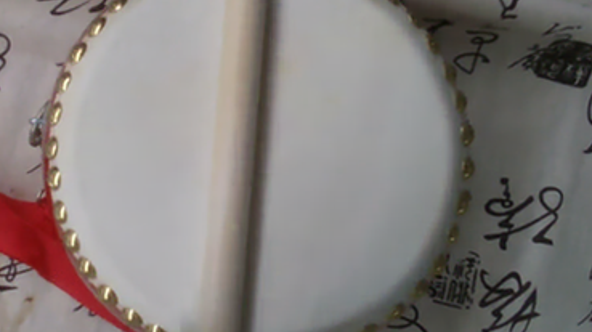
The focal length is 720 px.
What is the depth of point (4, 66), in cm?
37.6
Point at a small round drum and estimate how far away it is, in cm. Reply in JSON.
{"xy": [364, 169], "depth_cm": 27.0}
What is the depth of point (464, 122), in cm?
28.1
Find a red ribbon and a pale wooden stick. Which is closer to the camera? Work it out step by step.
Red ribbon: at (8, 223), depth ≈ 36.6 cm
Pale wooden stick: at (239, 79), depth ≈ 26.1 cm
Comparison: 26.1 < 36.6
Closer: pale wooden stick
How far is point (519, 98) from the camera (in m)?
0.392
